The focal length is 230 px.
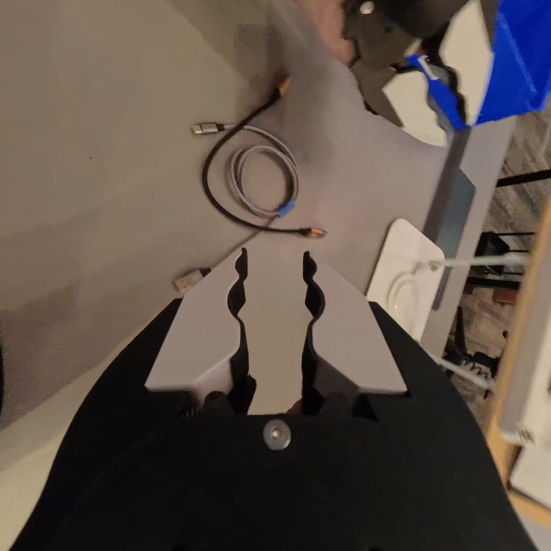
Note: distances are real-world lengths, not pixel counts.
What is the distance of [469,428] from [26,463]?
1.002ft

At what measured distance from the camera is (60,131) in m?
0.177

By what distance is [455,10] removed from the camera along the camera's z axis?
0.105m

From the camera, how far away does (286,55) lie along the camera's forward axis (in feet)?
0.828

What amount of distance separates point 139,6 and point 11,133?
0.145 m

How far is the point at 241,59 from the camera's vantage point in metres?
0.231

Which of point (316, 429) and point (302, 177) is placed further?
point (302, 177)

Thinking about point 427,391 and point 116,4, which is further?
point 116,4

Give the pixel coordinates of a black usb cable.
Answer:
(206, 181)

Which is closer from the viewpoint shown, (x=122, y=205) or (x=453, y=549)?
(x=453, y=549)

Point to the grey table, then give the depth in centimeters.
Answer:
[104,125], 18.9 centimeters

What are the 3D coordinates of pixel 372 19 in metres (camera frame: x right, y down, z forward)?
(0.067, -0.177, 0.160)

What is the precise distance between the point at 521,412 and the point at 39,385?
0.411 meters

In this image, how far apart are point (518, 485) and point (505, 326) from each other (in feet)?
9.926

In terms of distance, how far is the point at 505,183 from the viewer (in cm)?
139.0

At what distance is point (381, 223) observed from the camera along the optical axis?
1.136 ft

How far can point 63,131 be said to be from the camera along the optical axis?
0.178 meters

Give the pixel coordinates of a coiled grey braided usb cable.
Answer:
[265, 176]

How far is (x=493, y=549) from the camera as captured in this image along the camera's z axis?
3.6 centimetres

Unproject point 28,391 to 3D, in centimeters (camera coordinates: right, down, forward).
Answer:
(-19.7, 9.2, 18.4)
